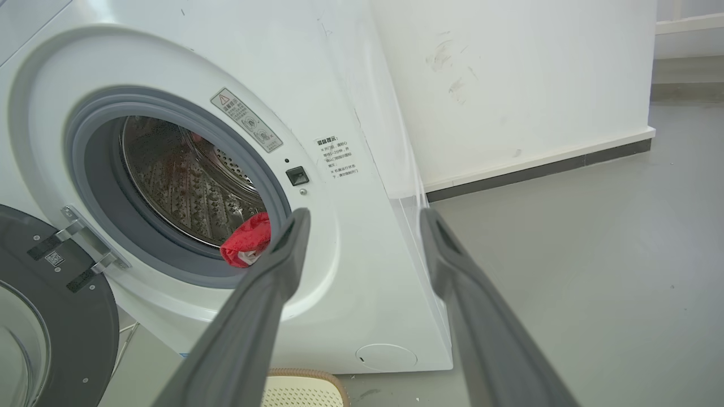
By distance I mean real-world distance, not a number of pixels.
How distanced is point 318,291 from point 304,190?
18.8 centimetres

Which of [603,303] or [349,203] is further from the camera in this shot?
[603,303]

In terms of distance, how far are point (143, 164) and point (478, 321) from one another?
66.3 cm

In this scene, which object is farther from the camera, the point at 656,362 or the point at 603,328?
the point at 603,328

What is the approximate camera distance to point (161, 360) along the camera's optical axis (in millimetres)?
870

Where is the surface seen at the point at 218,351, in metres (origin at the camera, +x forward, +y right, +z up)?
(0.060, -0.031, -0.033)

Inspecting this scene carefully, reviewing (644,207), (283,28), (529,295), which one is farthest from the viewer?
(644,207)

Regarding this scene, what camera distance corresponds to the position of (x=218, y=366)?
0.188 ft

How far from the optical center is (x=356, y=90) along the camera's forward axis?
0.290 m

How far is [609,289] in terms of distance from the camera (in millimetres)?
554

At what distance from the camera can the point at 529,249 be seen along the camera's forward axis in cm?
70.9

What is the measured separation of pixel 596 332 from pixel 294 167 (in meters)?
0.621

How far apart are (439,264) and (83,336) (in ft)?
2.071

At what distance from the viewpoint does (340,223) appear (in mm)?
349

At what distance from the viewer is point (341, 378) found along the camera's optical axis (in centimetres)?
60.2

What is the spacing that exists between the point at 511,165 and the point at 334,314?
751 mm

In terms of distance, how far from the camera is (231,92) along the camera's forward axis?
0.963 ft

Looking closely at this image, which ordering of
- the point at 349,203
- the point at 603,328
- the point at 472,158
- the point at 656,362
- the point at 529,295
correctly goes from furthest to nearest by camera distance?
the point at 472,158 > the point at 529,295 > the point at 603,328 > the point at 656,362 > the point at 349,203

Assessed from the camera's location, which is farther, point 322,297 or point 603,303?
point 603,303

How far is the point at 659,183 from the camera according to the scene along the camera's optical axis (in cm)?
70.8

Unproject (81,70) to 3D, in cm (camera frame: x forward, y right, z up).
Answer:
(30.1, -31.6, 14.7)

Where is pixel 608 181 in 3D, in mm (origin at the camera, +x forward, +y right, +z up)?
(786, 726, 52)

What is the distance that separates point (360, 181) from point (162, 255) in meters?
0.418
